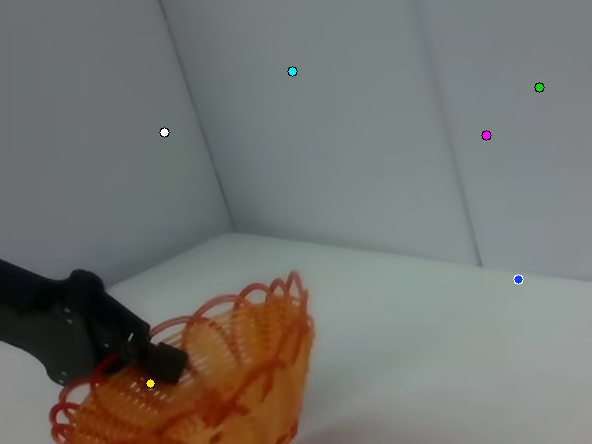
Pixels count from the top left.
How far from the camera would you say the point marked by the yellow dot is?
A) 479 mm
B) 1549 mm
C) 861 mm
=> A
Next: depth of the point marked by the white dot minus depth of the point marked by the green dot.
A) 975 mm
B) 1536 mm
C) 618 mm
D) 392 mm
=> D
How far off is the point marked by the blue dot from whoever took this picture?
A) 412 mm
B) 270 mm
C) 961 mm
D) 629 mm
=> D
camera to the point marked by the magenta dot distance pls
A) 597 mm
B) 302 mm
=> A
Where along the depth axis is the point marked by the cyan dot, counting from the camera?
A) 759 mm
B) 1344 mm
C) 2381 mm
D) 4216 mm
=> A
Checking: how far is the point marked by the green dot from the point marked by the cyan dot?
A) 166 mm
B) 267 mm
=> B
